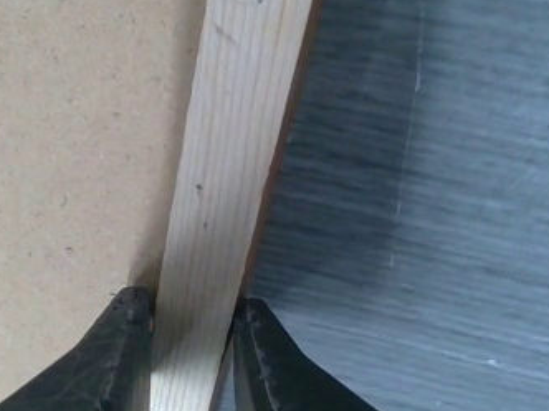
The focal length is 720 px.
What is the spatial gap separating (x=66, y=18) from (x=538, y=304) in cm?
10.2

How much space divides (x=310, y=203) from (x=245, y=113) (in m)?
0.031

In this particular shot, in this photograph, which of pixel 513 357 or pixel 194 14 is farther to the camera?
pixel 513 357

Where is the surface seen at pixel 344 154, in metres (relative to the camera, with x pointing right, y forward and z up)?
(0.012, 0.133, 0.009)

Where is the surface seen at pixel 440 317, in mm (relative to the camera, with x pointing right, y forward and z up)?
(33, 147, -23)

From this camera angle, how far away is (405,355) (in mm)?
153

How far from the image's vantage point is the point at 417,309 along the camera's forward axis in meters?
0.147

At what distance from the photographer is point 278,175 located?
137 millimetres

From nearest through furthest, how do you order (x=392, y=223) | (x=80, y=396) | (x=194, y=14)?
(x=80, y=396) < (x=194, y=14) < (x=392, y=223)

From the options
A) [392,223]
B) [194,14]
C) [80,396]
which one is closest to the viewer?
[80,396]

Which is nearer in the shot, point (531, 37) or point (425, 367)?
point (531, 37)

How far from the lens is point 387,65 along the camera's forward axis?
12.3 centimetres

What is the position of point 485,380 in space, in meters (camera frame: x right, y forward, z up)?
(0.044, 0.153, -0.037)

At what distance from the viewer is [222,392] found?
15.3 cm

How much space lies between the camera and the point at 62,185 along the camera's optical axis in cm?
13.7

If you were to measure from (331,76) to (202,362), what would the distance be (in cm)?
6.0

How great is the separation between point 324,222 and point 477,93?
1.45 inches

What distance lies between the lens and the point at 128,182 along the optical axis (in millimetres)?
135

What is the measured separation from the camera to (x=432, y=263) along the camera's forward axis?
0.141 metres

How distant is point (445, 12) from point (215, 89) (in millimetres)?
39

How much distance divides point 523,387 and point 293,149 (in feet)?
0.230

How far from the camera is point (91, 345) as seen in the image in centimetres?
11.0
